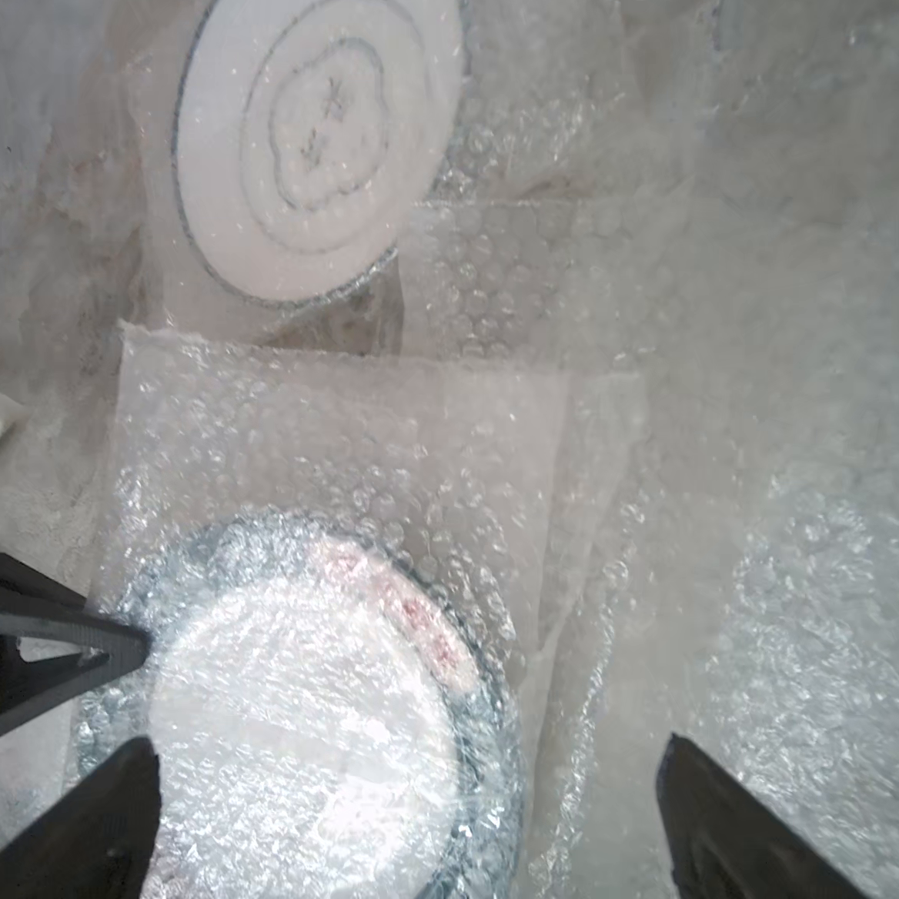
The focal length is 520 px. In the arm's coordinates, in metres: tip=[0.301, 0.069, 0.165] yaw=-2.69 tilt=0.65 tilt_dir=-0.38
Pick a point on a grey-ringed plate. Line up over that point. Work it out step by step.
Grey-ringed plate: at (315, 135)
Spot straight below the gripper: (566, 574)
Gap right in the image ≈ -0.132 m
Gap up in the image ≈ 0.210 m
Image right, in the arm's axes = (cos(yaw), sin(yaw)) = (cos(-2.69), sin(-2.69)) = (-0.900, -0.436)
Image up, in the arm's axes = (-sin(yaw), cos(yaw)) = (0.436, -0.900)
Move = gap right × image right + gap up × image up = -0.132 × (-0.900, -0.436) + 0.210 × (0.436, -0.900) = (0.210, -0.131) m
Goal = tip + move = (0.301, 0.069) + (0.210, -0.131) = (0.511, -0.062) m
Distance to move = √(0.210² + (-0.131)²) = 0.248 m
Already lined up (within 0.02 m)? 0.248 ≥ 0.02, so no
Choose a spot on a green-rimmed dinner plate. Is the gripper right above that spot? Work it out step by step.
Green-rimmed dinner plate: at (307, 718)
Spot straight below the gripper: (566, 574)
Gap right in the image ≈ -0.112 m
Gap up in the image ≈ -0.068 m
Image right, in the arm's axes = (cos(yaw), sin(yaw)) = (cos(-2.69), sin(-2.69)) = (-0.900, -0.436)
Image up, in the arm's axes = (-sin(yaw), cos(yaw)) = (0.436, -0.900)
Move = gap right × image right + gap up × image up = -0.112 × (-0.900, -0.436) + (-0.068) × (0.436, -0.900) = (0.071, 0.110) m
Goal = tip + move = (0.301, 0.069) + (0.071, 0.110) = (0.372, 0.179) m
Distance to move = √(0.071² + 0.110²) = 0.131 m
Lined up (within 0.02 m)? 0.131 ≥ 0.02, so no
